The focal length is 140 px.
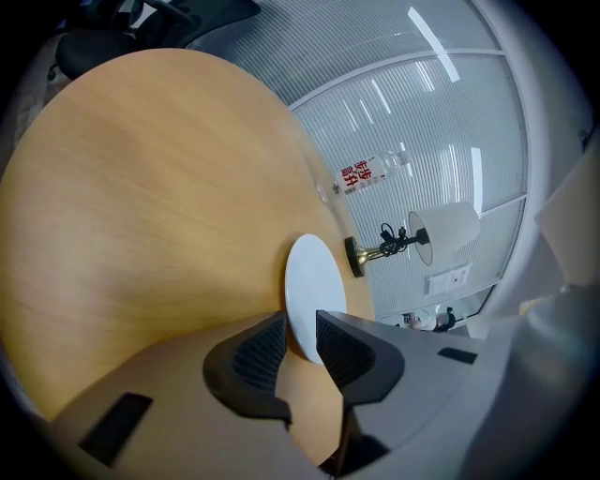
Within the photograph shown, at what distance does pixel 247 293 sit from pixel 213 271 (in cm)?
2.9

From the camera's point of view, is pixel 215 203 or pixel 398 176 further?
pixel 398 176

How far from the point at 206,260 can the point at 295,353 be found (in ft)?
0.40

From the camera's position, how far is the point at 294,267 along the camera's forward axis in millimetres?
142

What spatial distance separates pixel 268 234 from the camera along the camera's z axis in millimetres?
131

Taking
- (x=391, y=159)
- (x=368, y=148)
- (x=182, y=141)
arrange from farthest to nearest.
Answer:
(x=368, y=148)
(x=391, y=159)
(x=182, y=141)

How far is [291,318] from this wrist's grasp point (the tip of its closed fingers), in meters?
0.02

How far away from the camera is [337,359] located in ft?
0.23

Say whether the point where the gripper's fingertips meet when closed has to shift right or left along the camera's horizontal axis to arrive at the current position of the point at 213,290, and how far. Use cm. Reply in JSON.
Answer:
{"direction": "left", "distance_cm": 5.8}

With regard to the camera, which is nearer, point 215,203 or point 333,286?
point 215,203

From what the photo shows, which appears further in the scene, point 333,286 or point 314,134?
point 314,134

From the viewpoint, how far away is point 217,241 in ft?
0.28

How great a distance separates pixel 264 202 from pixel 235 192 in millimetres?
36

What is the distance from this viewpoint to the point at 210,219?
0.08 metres

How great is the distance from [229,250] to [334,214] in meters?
0.37

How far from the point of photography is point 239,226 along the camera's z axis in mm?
104

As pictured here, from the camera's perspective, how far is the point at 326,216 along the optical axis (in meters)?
0.33

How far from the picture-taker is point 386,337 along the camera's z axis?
2.03 inches

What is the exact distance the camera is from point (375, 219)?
2.962ft

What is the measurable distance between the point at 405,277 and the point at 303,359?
139.2 cm

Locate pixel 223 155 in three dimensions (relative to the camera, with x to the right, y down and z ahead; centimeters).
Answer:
(-6.8, -7.8, 10.7)

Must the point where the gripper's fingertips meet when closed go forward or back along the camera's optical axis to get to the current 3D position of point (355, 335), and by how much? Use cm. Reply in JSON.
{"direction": "back", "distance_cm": 5.1}

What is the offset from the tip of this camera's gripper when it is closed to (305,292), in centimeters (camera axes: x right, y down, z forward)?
(-0.2, 0.1, 3.3)

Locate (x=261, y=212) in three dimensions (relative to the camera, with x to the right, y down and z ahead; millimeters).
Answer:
(-37, -28, 132)

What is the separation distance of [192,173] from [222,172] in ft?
0.09

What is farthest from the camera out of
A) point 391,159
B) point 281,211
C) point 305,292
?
point 391,159

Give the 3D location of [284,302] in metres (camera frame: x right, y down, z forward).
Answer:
(-0.014, 0.058, 0.128)
